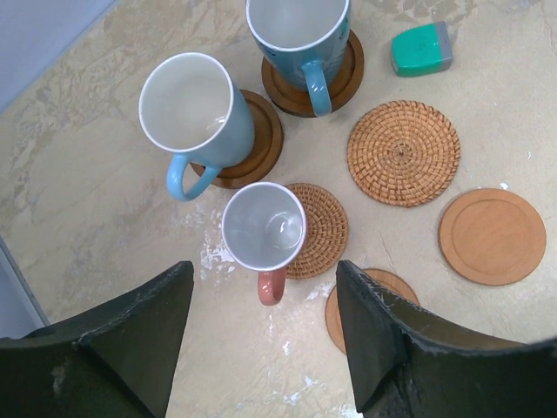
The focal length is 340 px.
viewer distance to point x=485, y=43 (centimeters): 33.6
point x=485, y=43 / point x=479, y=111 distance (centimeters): 7.2
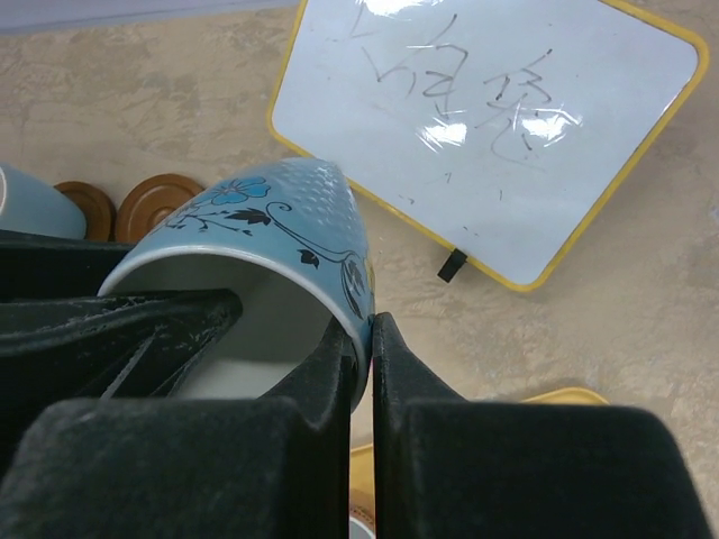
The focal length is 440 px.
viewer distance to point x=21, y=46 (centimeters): 53.7
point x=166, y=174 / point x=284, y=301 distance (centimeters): 35.3
